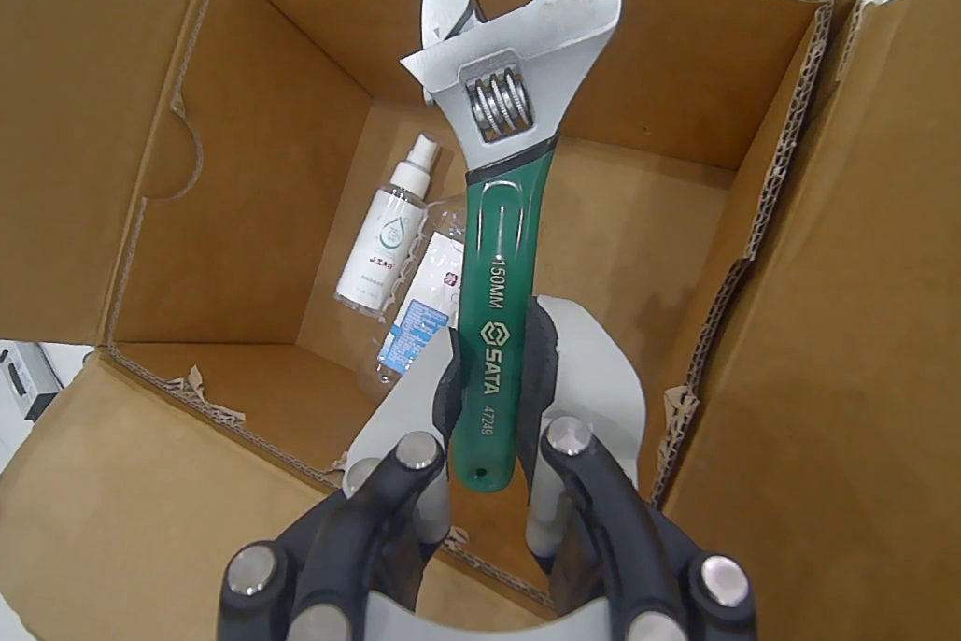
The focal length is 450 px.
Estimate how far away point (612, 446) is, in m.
0.09
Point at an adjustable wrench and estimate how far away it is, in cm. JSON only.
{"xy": [501, 169], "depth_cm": 10.7}
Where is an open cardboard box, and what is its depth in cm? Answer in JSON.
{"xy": [76, 92], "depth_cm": 20.1}
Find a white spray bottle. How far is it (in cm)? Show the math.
Location: (384, 235)
Edge pixels: (357, 310), (431, 139)
Size in pixels = √((431 − 357)² + (310 − 139)²) = 186 px
Physical size ≈ 13.6 cm
Depth = focal length × physical size / size in pixels = 450 × 13.6 / 186 = 32.9 cm
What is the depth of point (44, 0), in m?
0.18
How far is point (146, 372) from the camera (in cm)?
23.7
